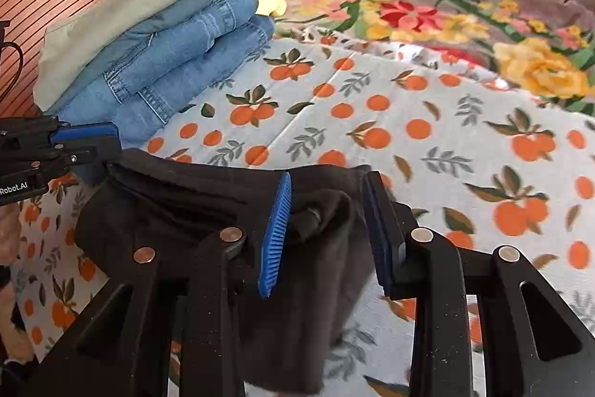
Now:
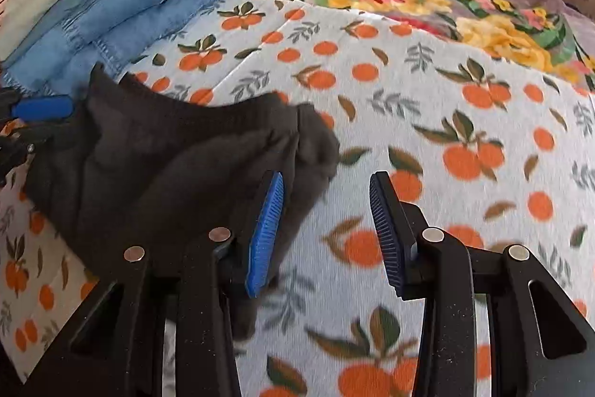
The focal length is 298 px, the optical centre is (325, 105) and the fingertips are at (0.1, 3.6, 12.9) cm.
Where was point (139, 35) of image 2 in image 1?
[186, 86]
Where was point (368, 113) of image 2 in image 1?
[423, 173]
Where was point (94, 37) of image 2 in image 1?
[140, 88]
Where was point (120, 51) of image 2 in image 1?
[168, 102]
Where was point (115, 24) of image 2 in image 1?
[161, 75]
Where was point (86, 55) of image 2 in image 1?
[132, 106]
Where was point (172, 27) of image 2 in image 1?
[219, 76]
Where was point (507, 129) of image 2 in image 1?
[552, 181]
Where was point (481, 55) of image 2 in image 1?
[527, 102]
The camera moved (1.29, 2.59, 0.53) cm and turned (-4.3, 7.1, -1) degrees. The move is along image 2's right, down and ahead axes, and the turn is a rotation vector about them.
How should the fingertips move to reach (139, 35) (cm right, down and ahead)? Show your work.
Match in image 1: (186, 86)
Lens distortion: too large to triangulate
Estimated depth ~ 23.4 cm
Right of the camera ~ -17.5 cm
Down from the camera ~ -6.5 cm
From the fingertips = (right, down, depth) - fingertips = (-17.5, -6.5, 23.4) - (0.1, 3.6, 12.9) = (-17.6, -10.1, 10.5) cm
Would the fingertips close on that exact spot? no
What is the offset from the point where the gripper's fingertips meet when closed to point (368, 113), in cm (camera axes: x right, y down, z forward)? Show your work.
Match in image 1: (423, 173)
Lens distortion: too large to triangulate
Estimated depth ~ 18.6 cm
Right of the camera = (x - centre x) * depth / focal length = (368 - 325) * 18.6 / 298 = 2.7 cm
Down from the camera = (y - centre y) * depth / focal length = (113 - 105) * 18.6 / 298 = 0.5 cm
From the fingertips = (right, down, depth) - fingertips = (2.7, 0.5, 18.6) - (0.1, 3.6, 12.9) = (2.6, -3.1, 5.7) cm
Would the fingertips close on that exact spot? no
